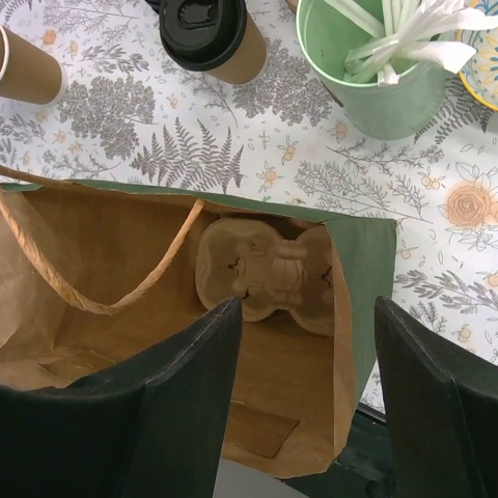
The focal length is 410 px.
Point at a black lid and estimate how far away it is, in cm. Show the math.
Position in the image: (202, 31)
Edges: (161, 35), (243, 35)
Apparent size = 243 − 161 = 82 px
Actual size ≈ 7.6 cm
Distance = focal length × actual size ÷ apparent size = 410 × 7.6 ÷ 82 = 38.0 cm
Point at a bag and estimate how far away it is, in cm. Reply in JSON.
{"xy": [87, 244], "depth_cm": 30.4}
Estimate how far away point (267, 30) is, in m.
0.45
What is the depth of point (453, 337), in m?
0.41
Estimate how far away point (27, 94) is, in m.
0.51
